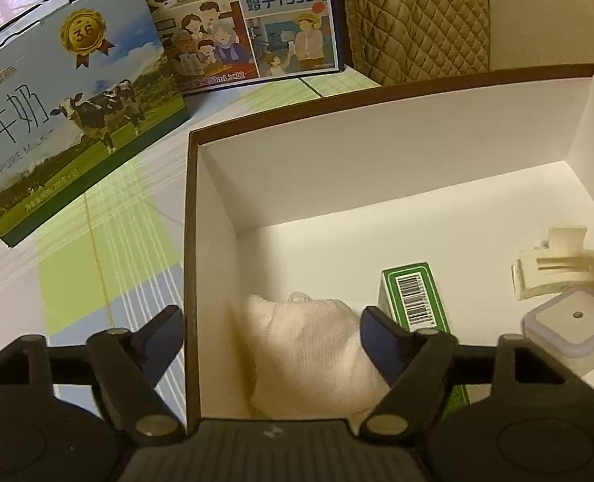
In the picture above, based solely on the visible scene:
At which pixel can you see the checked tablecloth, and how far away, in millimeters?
[99, 271], 339 millimeters

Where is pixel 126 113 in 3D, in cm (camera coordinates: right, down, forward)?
(-18.5, -13.8, 38.5)

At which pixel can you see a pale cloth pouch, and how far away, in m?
(310, 355), 0.232 m

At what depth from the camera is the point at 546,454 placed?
0.159 ft

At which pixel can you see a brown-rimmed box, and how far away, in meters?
(388,92), 0.251 meters

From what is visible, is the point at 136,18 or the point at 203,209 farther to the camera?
the point at 136,18

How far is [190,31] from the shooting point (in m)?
0.403

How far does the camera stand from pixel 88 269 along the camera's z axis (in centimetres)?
34.3

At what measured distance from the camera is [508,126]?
0.929 feet

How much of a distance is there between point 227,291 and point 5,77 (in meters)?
0.288

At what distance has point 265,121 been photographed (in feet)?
0.833

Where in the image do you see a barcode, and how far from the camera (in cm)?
(415, 298), 22.5 cm

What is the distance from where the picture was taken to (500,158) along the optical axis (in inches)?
12.39

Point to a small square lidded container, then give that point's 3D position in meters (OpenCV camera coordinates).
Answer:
(576, 325), at (0.183, 0.058, 0.206)

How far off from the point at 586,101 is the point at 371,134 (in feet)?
0.703

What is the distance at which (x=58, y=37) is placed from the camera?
0.281 m

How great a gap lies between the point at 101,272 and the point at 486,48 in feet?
2.797

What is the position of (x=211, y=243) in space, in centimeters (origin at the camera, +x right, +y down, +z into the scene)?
(-5.3, 0.2, 24.2)

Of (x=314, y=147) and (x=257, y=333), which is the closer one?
(x=257, y=333)

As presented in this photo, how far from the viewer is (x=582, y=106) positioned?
272 mm

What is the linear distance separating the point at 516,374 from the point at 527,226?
0.875 feet

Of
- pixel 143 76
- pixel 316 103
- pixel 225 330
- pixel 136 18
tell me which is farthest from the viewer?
pixel 143 76
